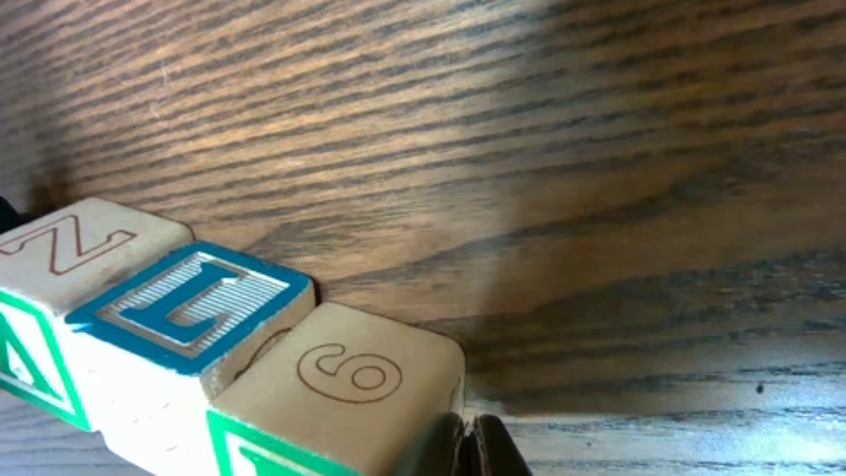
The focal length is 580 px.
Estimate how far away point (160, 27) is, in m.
0.10
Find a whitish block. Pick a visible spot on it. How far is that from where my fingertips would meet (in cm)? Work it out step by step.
Where the fingertips would meet: at (464, 445), depth ≈ 9.5 cm
Whitish block: at (177, 326), depth ≈ 9.2 cm
Ahead = object depth - fingertip depth = 9.2 - 9.5 = -0.3 cm
Right of the fingertips ≈ -4.6 cm
Down from the fingertips ≈ -2.0 cm
Straight-line distance = √(ahead² + right² + down²) = √((-0.3)² + (-4.6)² + (-2.0)²) = 5.0 cm
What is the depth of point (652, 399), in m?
0.09
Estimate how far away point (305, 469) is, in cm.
8.0
